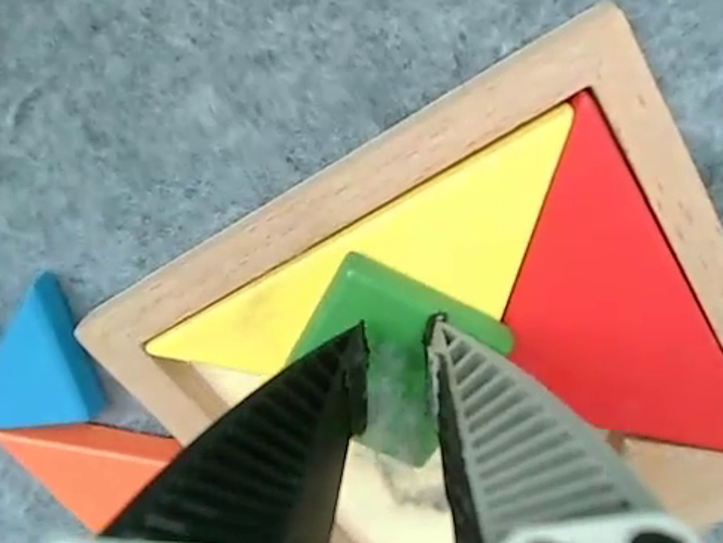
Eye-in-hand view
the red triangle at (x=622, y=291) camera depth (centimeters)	12.7
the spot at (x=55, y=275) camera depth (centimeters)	14.6
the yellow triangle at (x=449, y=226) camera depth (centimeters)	12.4
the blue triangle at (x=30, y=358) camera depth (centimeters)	14.6
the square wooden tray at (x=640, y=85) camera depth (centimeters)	11.0
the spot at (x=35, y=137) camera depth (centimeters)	13.2
